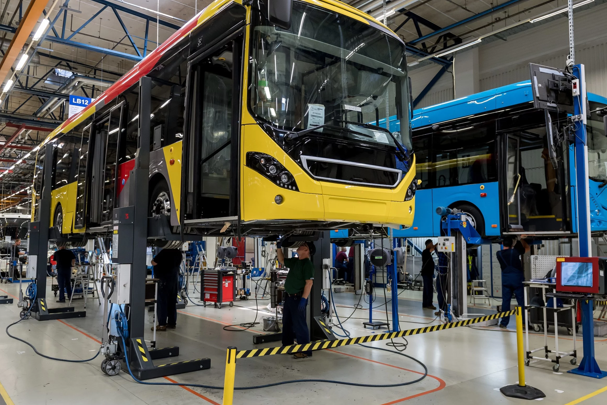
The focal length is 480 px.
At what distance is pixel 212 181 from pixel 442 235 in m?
5.71

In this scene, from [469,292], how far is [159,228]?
1041cm

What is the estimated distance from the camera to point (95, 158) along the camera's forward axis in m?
8.44

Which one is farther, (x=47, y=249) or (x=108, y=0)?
(x=108, y=0)

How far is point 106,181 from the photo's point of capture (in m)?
7.66

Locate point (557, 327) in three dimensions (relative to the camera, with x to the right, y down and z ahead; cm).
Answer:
(437, 215, 823)

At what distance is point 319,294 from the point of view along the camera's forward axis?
7482 millimetres

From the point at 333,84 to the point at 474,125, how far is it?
5.85 metres

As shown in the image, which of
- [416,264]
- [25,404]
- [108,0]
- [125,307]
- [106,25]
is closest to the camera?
[25,404]

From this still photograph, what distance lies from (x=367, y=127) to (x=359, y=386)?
2.79m

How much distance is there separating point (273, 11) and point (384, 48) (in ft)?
6.26

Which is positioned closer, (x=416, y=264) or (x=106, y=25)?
(x=106, y=25)

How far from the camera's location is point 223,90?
5208mm

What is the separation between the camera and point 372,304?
1255cm

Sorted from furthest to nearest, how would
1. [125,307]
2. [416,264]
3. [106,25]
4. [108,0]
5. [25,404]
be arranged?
[416,264]
[106,25]
[108,0]
[125,307]
[25,404]

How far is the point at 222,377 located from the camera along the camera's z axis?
559 cm

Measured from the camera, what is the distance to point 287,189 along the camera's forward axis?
4.34 metres

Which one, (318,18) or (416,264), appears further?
(416,264)

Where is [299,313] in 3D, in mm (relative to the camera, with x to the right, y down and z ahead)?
(-47, 1496, 6482)

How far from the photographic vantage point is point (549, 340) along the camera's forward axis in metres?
7.69

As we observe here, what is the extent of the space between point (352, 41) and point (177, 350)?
4547 mm

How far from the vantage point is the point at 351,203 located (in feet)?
15.5

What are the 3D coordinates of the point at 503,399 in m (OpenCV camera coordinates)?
(1.98, 1.95, 4.77)
